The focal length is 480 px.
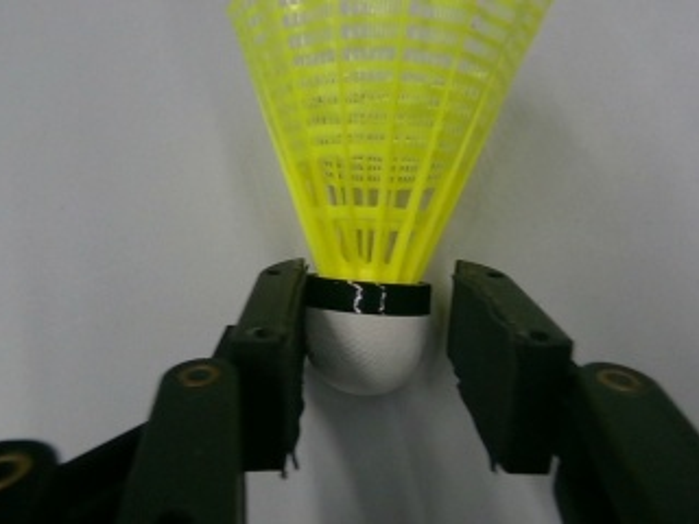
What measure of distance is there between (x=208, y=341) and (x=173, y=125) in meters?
0.065

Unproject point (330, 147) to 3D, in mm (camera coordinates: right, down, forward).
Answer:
(-3, -20, 81)

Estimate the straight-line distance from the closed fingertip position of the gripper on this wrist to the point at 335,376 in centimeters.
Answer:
2.9

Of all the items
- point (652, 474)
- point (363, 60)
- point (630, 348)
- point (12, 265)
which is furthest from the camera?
point (12, 265)

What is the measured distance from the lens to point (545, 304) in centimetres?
11.4

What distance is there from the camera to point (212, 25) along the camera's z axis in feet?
0.480

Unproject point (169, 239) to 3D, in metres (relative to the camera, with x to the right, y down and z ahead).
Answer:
(-0.049, -0.006, 0.127)

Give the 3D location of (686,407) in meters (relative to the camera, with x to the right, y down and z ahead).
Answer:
(0.073, 0.031, 0.105)

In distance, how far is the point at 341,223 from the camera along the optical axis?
8.6 cm

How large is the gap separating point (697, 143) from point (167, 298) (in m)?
0.141

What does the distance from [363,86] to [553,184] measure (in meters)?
0.067

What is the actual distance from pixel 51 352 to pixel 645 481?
0.429ft

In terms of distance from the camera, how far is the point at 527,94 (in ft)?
0.425

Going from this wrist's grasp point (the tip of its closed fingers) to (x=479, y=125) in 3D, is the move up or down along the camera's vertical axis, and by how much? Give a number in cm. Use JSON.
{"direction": "up", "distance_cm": 3.0}

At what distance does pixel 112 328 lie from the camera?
12.2 centimetres

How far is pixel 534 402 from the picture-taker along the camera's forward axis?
0.068 meters

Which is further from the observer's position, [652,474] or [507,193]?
[507,193]

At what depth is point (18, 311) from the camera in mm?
126

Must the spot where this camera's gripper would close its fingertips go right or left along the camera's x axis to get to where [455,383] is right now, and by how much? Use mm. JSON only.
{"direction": "right", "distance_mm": 20}

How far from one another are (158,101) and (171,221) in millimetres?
40

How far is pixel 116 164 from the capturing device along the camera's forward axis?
5.33 inches

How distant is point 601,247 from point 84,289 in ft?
0.438

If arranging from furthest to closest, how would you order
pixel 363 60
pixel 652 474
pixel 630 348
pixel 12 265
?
1. pixel 12 265
2. pixel 630 348
3. pixel 363 60
4. pixel 652 474

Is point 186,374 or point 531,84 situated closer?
point 186,374

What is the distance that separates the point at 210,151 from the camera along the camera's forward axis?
13.4 centimetres

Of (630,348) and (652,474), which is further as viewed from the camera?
(630,348)

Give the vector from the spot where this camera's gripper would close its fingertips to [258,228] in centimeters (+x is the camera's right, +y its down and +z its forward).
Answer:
(-2.9, -1.6, 1.3)
